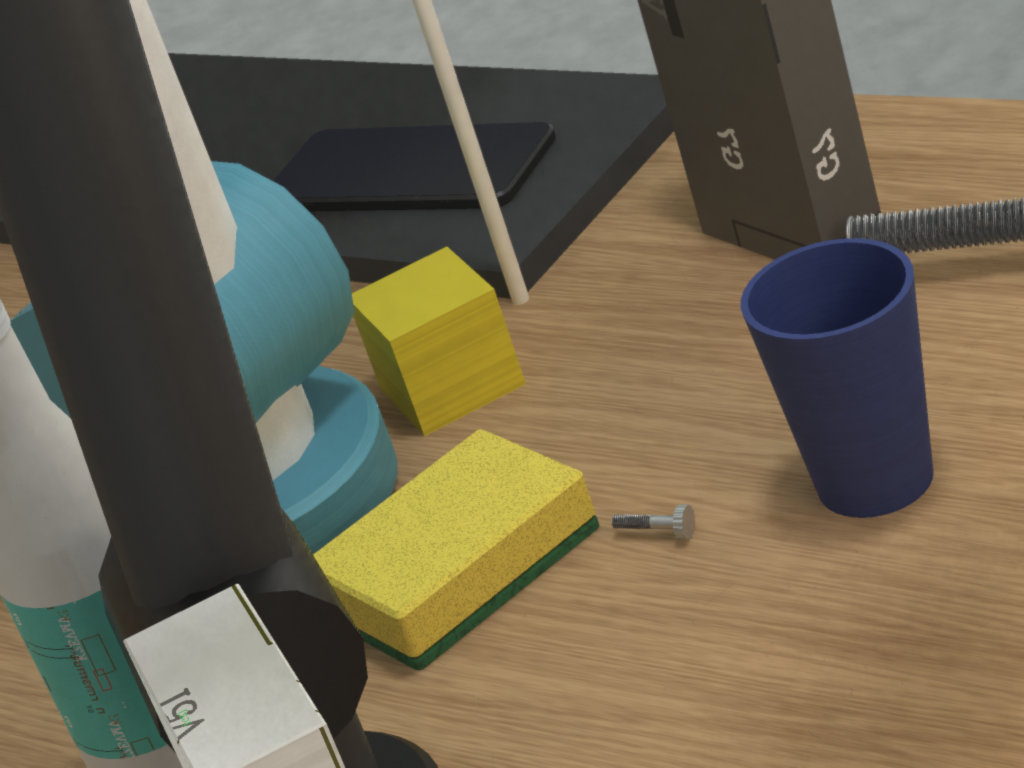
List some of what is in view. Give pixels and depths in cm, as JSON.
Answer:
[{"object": "cup", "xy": [847, 371], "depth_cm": 97.5}, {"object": "bolt", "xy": [674, 522], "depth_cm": 103.7}]

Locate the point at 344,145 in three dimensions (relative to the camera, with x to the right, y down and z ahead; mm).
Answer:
(-89, -127, 1368)

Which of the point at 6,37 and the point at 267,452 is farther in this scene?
the point at 267,452

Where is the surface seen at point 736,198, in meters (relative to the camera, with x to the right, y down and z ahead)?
(0.104, -0.086, 1.196)

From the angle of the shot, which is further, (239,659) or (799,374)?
(799,374)

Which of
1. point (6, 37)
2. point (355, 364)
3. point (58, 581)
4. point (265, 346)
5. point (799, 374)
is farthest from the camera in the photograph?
point (355, 364)

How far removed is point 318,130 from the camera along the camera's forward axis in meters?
1.411

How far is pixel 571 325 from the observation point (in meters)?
1.204

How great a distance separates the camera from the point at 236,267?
1064mm

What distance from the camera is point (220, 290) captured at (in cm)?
105.5

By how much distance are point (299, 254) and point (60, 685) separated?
0.225m

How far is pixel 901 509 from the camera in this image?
3.355 ft

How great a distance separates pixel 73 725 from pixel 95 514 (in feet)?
0.317

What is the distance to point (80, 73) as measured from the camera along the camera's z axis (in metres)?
0.735

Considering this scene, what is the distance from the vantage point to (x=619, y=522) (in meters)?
1.053

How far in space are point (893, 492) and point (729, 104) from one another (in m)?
0.226

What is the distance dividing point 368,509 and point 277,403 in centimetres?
6.1

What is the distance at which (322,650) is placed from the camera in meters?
0.838
